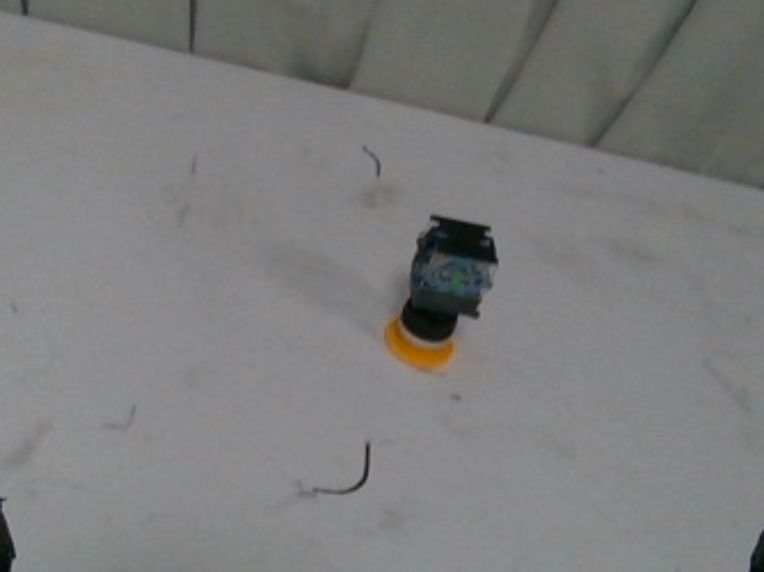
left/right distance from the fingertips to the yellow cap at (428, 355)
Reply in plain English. Something like 2.6 inches to the right.
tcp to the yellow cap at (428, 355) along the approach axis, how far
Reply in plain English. 12.9 inches ahead.
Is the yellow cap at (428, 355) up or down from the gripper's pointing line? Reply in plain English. Go down.
